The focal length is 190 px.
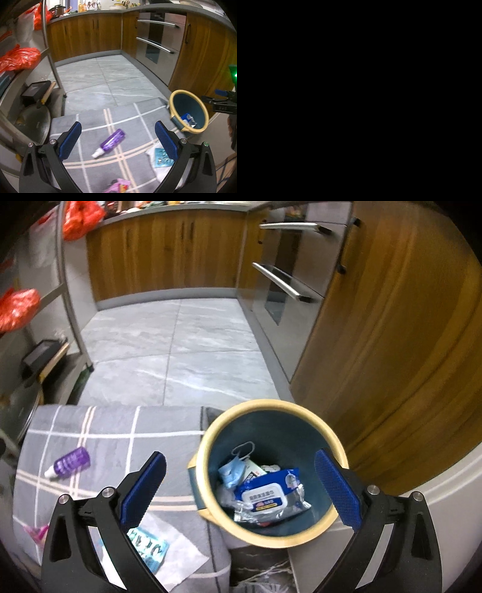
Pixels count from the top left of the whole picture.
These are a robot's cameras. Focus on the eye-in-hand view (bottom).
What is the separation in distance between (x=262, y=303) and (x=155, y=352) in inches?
21.98

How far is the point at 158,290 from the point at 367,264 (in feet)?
4.60

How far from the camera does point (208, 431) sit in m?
0.29

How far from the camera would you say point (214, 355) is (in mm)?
834

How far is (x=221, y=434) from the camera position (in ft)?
1.02

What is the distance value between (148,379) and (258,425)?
1.765 feet

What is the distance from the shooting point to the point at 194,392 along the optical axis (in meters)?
0.68

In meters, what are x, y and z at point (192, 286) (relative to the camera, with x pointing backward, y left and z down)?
(-1.189, 0.377, -0.870)

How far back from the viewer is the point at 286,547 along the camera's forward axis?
0.612ft

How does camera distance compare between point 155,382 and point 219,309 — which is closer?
point 155,382

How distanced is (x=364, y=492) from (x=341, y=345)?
1.197 feet

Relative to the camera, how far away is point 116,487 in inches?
9.12

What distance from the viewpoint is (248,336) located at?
3.218 feet

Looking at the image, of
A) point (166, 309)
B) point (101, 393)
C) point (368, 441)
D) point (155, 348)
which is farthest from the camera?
point (166, 309)

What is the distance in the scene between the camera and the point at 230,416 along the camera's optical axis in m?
0.32

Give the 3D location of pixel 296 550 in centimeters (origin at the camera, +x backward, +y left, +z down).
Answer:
(-32.4, -13.3, 36.5)

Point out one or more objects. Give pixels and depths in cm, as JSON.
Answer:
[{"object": "light blue face mask", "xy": [232, 473], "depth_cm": 39.1}, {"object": "blue wipes pack", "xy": [268, 496], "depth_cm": 35.1}]

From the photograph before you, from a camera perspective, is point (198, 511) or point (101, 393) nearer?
point (198, 511)
